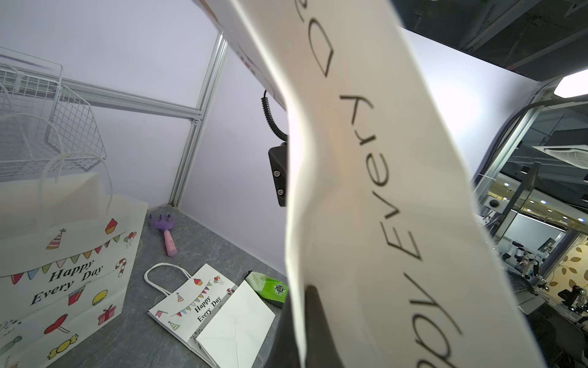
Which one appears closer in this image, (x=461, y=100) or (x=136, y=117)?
(x=136, y=117)

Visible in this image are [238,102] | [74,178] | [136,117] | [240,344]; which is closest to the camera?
[74,178]

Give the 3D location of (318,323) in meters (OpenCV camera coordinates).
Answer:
(0.007, 0.045, 0.071)

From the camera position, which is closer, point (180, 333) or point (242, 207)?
point (180, 333)

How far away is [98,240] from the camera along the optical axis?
13.35 inches

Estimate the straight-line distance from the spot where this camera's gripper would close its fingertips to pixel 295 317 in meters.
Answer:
0.027

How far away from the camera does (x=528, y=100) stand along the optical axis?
622mm

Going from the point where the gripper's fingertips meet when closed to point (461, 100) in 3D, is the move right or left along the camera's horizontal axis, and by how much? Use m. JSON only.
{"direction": "right", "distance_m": 0.532}

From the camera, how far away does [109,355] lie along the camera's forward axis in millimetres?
398

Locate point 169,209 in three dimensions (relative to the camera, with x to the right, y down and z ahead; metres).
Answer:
(-0.526, 0.109, 0.850)

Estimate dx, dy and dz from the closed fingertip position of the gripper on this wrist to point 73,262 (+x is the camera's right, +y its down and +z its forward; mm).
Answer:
(-344, 66, 222)

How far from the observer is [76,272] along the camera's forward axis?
32.7 cm

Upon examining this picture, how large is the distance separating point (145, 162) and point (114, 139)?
0.439ft

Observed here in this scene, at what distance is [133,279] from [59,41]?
0.521m

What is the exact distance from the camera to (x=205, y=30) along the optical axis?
70.6cm

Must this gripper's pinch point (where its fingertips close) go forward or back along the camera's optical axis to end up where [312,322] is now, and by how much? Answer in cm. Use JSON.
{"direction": "back", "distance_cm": 2.4}

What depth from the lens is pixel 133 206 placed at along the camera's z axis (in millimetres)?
384

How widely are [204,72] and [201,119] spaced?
0.541 ft

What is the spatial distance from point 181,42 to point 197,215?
0.611 metres

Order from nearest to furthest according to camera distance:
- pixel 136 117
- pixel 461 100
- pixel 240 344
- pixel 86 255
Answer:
pixel 86 255 → pixel 240 344 → pixel 136 117 → pixel 461 100

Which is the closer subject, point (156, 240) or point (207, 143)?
point (156, 240)

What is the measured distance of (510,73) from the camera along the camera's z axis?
2.050 feet

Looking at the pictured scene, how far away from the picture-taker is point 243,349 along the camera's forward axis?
1.679 ft

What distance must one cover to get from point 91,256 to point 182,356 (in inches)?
11.00

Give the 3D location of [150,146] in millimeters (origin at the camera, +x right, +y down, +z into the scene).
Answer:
(-500, -113, 703)

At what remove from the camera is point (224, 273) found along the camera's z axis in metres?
0.695

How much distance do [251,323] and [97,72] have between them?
705 mm
